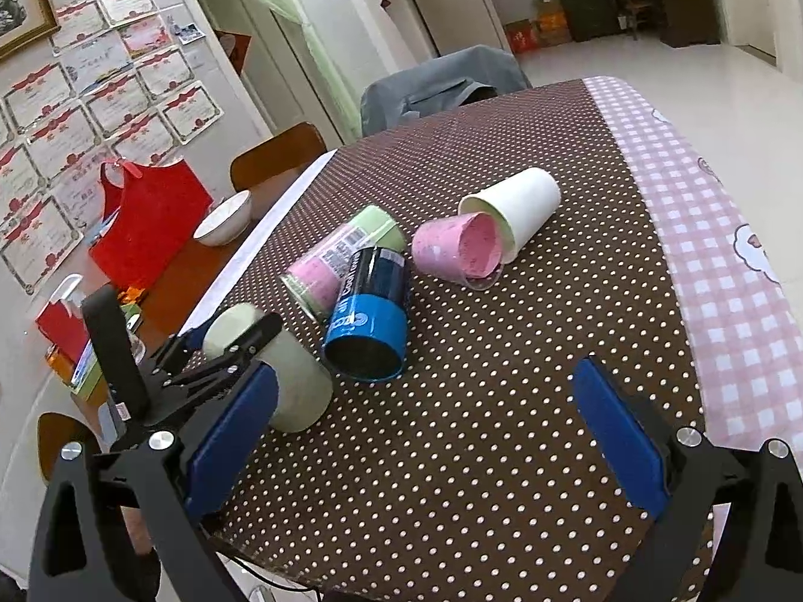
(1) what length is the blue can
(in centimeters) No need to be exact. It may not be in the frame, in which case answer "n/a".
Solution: around 12 centimetres
